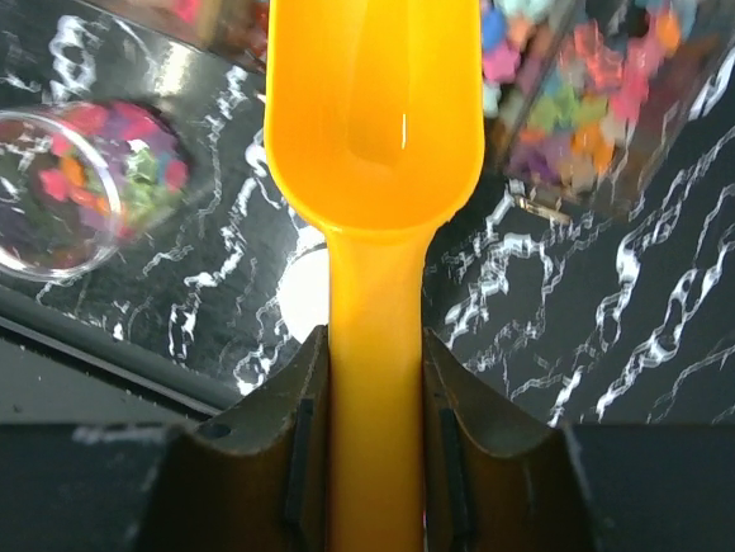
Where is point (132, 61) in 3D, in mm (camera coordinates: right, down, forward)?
(-146, -133, 309)

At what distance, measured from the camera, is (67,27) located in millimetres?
303

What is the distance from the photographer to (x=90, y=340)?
15.43 inches

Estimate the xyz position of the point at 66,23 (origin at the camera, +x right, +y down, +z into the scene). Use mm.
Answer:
(-182, -153, 302)

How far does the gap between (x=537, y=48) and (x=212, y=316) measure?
28.5 cm

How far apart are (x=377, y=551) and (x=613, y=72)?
28.8cm

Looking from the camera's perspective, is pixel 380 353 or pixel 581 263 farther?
pixel 581 263

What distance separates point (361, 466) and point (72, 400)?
15.18 inches

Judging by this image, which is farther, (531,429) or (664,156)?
(664,156)

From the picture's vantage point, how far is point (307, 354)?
119mm

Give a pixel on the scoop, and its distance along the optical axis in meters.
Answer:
(377,88), 0.146 meters

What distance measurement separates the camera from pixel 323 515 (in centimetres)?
10.6

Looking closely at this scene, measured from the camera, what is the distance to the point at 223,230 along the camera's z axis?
0.35m

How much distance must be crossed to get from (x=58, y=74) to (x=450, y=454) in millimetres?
353

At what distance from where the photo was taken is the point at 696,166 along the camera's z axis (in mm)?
318

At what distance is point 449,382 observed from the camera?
3.87 inches

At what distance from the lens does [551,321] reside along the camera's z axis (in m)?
0.36

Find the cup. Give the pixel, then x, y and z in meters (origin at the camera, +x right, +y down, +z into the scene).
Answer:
[60, 190], at (-0.174, -0.048, 0.285)

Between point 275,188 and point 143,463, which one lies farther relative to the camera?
point 275,188

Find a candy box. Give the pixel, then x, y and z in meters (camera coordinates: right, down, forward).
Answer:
(592, 88), at (0.133, -0.111, 0.286)
